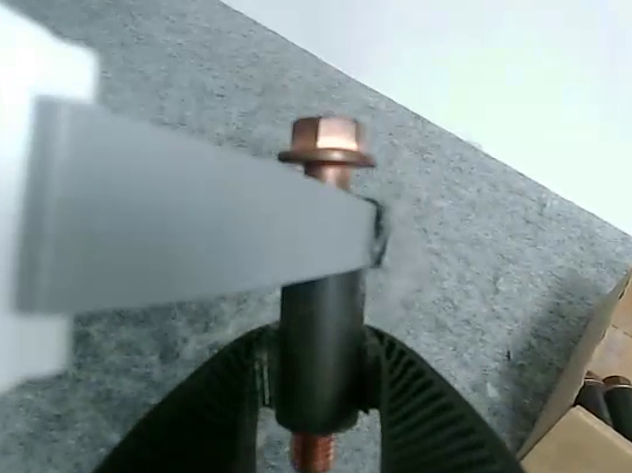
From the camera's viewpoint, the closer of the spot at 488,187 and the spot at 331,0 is the spot at 488,187.
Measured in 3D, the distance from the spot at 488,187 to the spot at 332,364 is 34.1 cm.
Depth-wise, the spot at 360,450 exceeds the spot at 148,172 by 15.8 cm.
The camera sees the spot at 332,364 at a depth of 11.4 cm.
